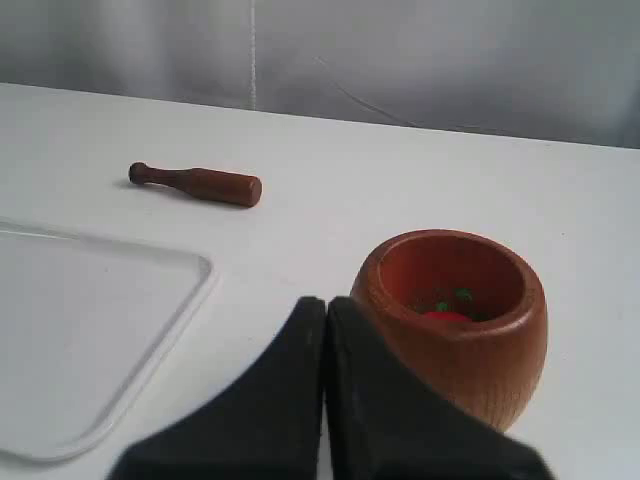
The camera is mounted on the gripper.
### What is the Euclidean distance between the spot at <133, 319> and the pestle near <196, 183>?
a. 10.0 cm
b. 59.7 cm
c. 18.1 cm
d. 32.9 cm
c.

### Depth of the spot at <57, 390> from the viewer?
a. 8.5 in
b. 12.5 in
b.

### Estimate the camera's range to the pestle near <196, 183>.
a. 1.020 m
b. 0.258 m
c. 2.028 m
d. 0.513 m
d.

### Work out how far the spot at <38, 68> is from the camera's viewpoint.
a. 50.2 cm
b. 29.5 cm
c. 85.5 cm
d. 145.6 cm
c.

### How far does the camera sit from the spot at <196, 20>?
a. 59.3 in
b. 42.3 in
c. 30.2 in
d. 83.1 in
c.

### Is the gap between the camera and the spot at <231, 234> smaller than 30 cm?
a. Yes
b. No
b.

